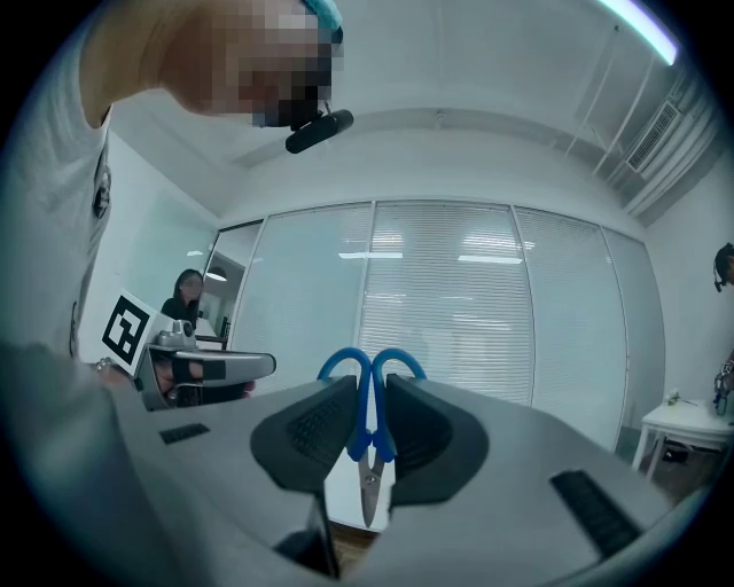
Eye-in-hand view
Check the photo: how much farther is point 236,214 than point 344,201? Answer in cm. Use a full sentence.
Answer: Point 236,214 is more remote from the camera than point 344,201 by 36.4 cm.
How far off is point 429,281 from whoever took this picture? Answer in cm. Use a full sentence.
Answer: The distance between the camera and point 429,281 comes out to 103.5 cm.
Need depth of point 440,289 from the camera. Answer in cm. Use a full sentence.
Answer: In camera coordinates, point 440,289 has a depth of 100.7 cm.
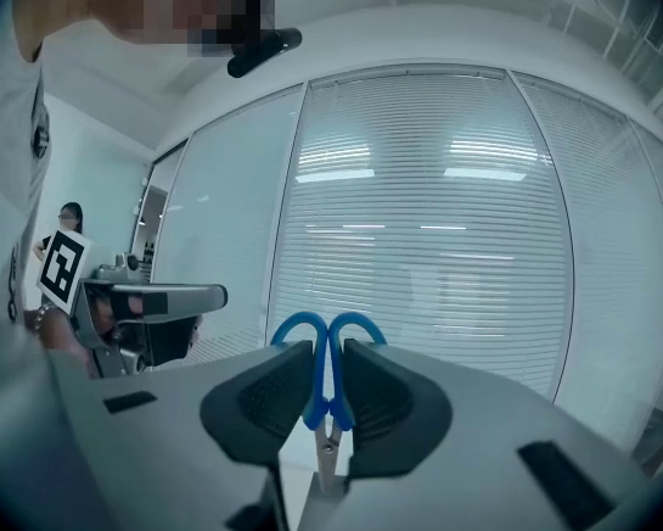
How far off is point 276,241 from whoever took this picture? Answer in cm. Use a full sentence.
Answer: The distance between the camera and point 276,241 comes out to 69.5 cm.
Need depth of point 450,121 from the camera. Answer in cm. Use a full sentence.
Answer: In camera coordinates, point 450,121 has a depth of 52.2 cm.
